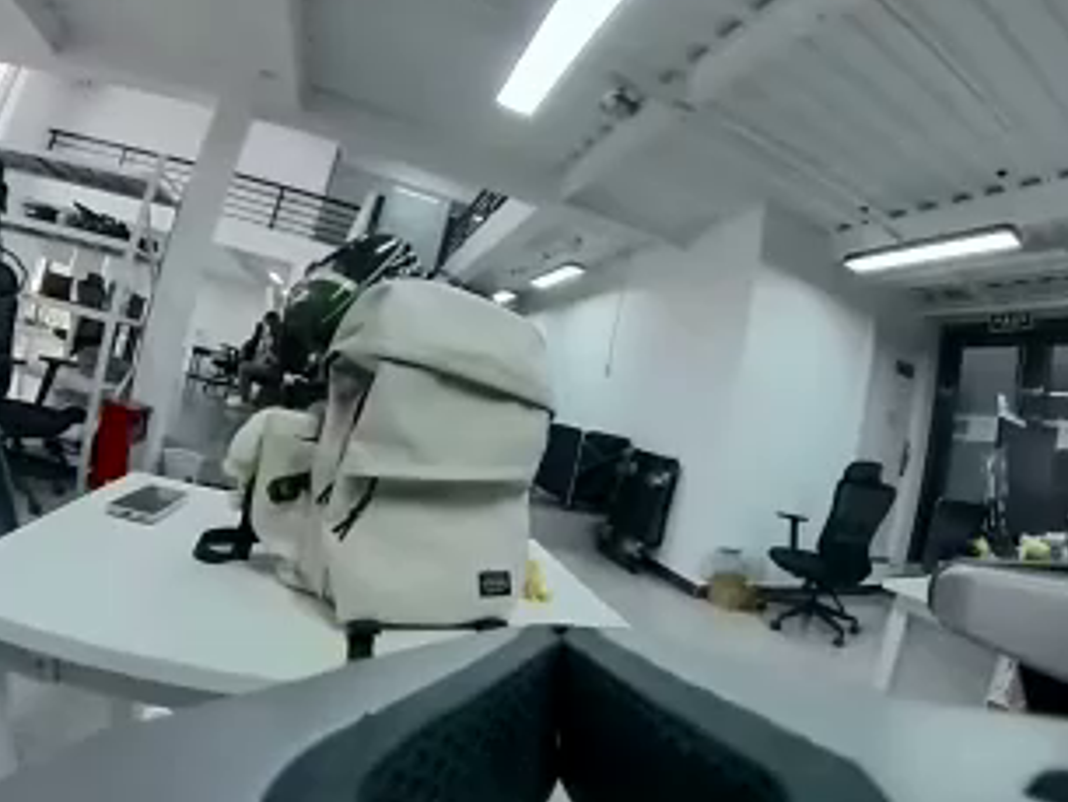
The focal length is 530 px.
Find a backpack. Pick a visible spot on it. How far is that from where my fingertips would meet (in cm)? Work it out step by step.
Where the fingertips would meet: at (586, 619), depth ≈ 11.0 cm
Backpack: at (386, 502), depth ≈ 57.1 cm
Ahead = object depth - fingertip depth = 57.1 - 11.0 = 46.1 cm
Right of the fingertips ≈ -19.2 cm
Down from the fingertips ≈ 8.9 cm
Distance = sqrt(ahead^2 + right^2 + down^2) = sqrt(46.1^2 + (-19.2)^2 + 8.9^2) = 50.7 cm
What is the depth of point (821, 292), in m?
3.882
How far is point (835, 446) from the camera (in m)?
3.936
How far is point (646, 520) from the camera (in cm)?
379.1
